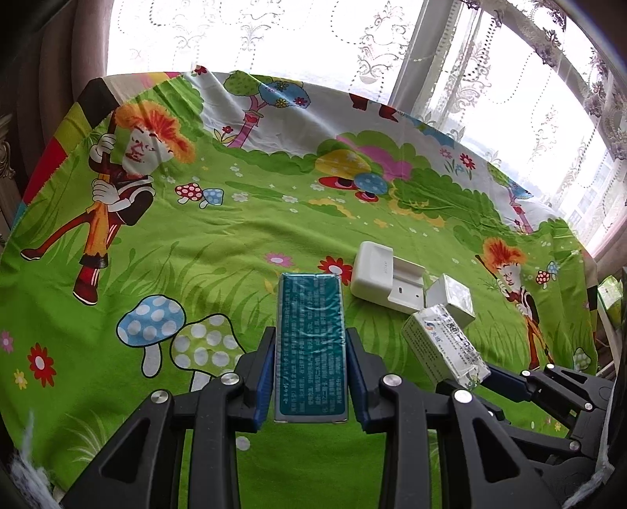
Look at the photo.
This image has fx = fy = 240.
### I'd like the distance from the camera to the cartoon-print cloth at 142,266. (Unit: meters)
Around 0.179 meters.

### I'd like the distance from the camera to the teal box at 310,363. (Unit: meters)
Around 0.095 meters.

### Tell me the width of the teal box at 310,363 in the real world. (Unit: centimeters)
I'd estimate 2.9 centimeters.

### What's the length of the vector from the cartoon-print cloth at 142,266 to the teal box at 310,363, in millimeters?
That's roughly 177 millimeters.

